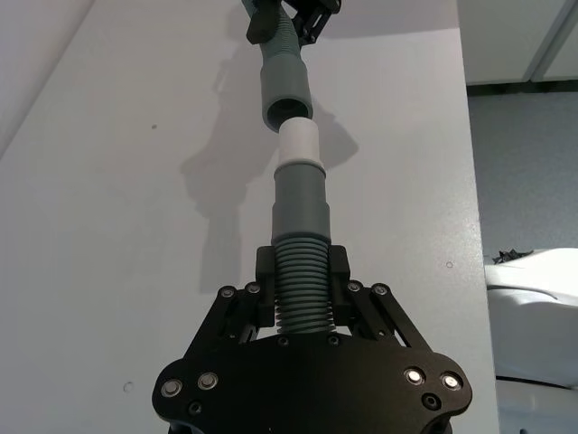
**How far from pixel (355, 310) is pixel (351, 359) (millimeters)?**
37

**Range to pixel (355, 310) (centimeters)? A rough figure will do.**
15

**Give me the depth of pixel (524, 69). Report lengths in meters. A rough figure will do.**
1.10

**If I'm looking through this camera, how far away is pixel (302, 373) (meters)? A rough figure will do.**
0.11

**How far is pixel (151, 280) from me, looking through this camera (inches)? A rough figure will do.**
10

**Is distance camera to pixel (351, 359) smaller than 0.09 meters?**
No.

